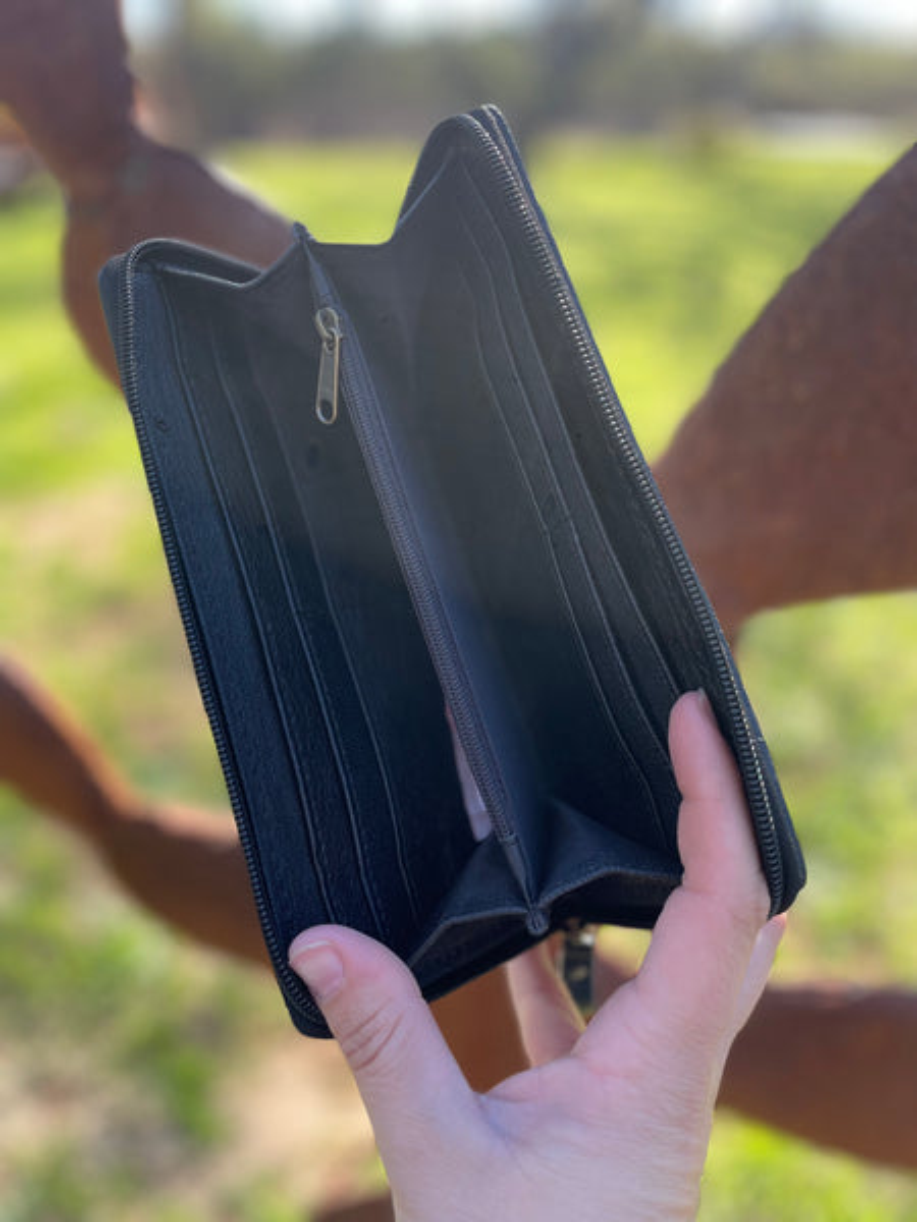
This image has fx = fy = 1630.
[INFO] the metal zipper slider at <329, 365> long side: 2.6 cm
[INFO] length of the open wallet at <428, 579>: 17.9 cm
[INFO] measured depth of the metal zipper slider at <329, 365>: 37.1 cm
